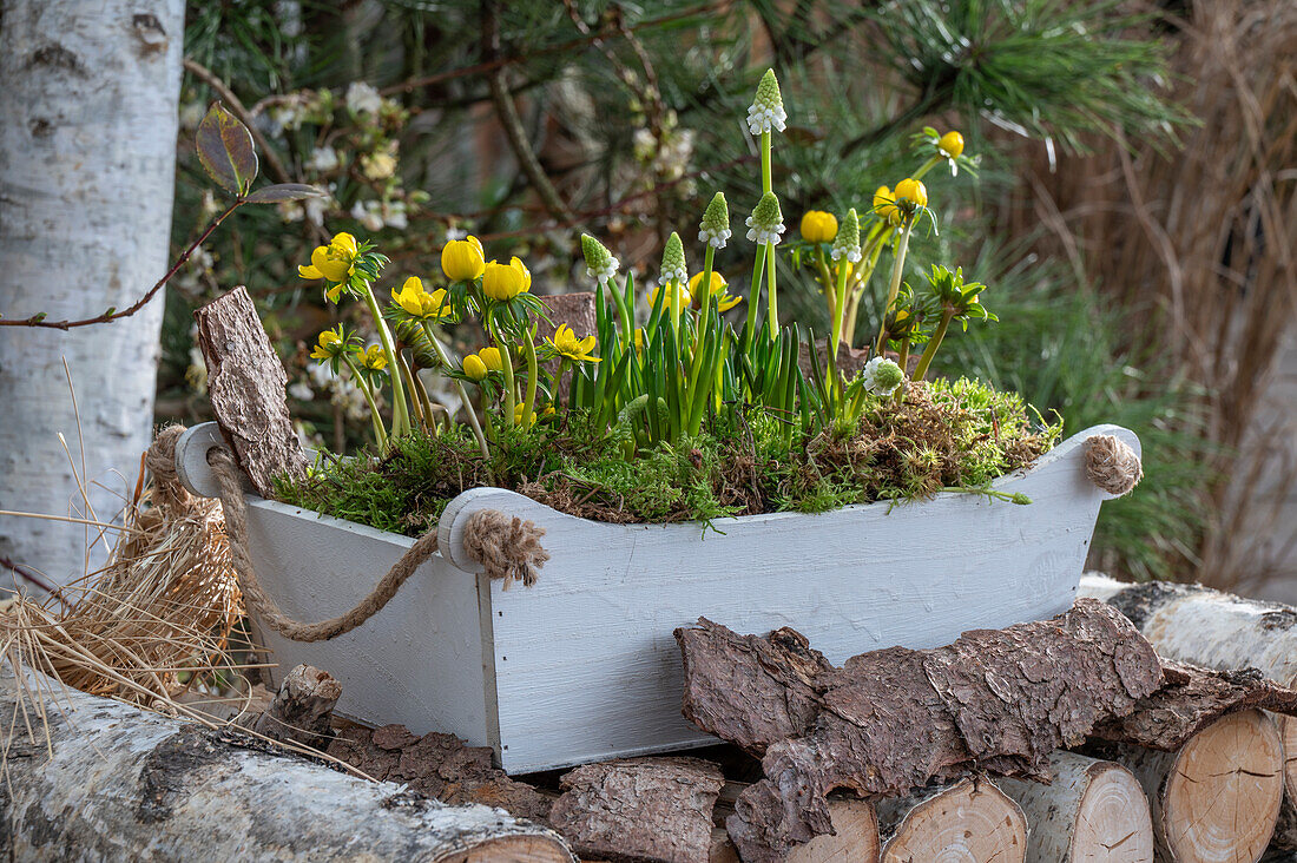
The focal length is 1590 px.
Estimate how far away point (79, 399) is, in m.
1.009
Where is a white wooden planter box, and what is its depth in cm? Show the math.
Position in the image: (651, 588)
Endpoints: (269, 646), (1086, 549)
Size in pixels = sqrt((1086 - 269)^2 + (646 - 549)^2) = 823 px
Real size: about 39.1 cm
Distance = focal length * real size / size in pixels = 1590 * 39.1 / 823 = 75.5 cm
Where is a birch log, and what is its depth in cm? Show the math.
Position in the image: (1085, 812)
Endpoints: (996, 783), (1152, 829)
Size in pixels = sqrt((1152 - 996)^2 + (829 - 783)^2) = 163 px
Real size: about 8.3 cm
Distance = focal length * real size / size in pixels = 1590 * 8.3 / 163 = 81.0 cm
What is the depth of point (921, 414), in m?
0.814
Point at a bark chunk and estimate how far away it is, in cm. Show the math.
Position in the image: (248, 389)
Endpoints: (219, 298), (269, 496)
Size in pixels = sqrt((269 - 219)^2 + (496 - 298)^2) = 204 px
Real size: about 10.5 cm
Distance = focal length * real size / size in pixels = 1590 * 10.5 / 204 = 81.8 cm
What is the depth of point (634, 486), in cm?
74.0
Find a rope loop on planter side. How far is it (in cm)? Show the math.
Position in the image: (480, 542)
Endpoints: (157, 480), (534, 574)
Size in pixels = sqrt((534 - 157)^2 + (574 - 480)^2) = 389 px
Real size: about 17.3 cm
Distance = focal length * real size / size in pixels = 1590 * 17.3 / 389 = 70.7 cm
